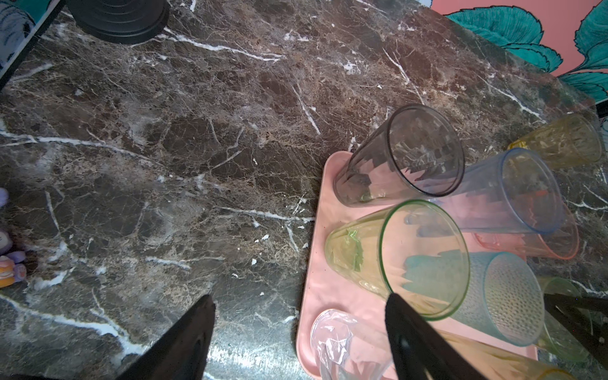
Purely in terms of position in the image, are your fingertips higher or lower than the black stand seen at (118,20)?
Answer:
Lower.
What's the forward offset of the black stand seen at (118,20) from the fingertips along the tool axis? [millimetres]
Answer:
About 275 millimetres.
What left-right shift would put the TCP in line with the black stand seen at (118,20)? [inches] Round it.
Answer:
Left: 9 inches.
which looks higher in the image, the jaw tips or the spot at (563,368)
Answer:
The jaw tips.
